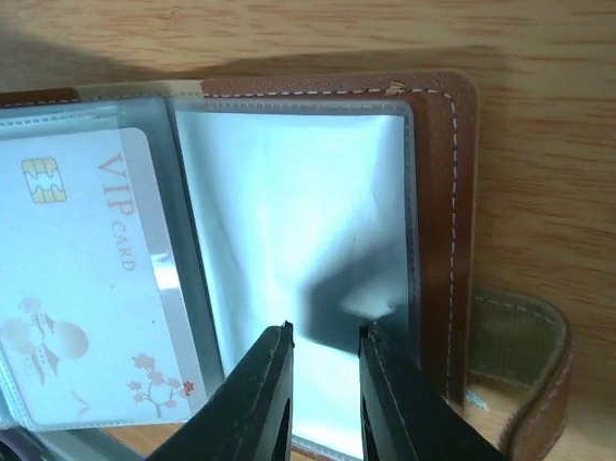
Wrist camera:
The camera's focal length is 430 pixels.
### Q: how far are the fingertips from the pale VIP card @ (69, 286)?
7.3 centimetres.

